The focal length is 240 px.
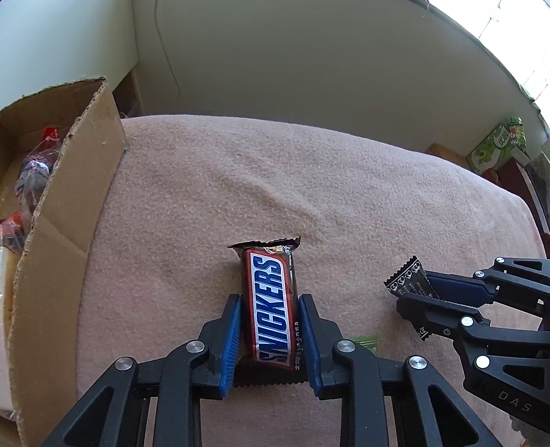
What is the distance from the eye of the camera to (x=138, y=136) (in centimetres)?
16.4

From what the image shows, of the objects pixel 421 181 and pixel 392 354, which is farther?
pixel 421 181

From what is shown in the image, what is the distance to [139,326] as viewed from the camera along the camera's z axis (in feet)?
0.355

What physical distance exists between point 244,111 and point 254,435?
2.233 ft

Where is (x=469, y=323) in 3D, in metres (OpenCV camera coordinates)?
(0.098, 0.048, 0.083)

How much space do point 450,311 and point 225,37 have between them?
60.2 cm

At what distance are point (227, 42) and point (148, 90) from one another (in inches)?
10.22

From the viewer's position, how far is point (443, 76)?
0.454m

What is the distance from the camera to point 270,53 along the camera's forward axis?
463 millimetres

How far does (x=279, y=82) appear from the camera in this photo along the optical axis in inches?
21.15

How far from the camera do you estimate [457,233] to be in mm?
183

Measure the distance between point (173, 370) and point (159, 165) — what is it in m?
0.139

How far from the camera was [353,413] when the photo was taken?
46mm

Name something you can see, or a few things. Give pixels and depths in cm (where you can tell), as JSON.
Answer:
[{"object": "green carton", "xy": [498, 143]}, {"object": "open cardboard box", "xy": [75, 199], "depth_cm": 9.5}, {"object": "pink blanket", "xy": [314, 199], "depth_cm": 16.5}, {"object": "packet", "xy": [407, 279], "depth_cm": 13.3}]

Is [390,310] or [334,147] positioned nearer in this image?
[390,310]

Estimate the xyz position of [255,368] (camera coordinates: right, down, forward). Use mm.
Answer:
(-9, 67, 96)

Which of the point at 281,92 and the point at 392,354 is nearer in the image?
the point at 392,354

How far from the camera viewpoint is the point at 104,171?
0.416 ft
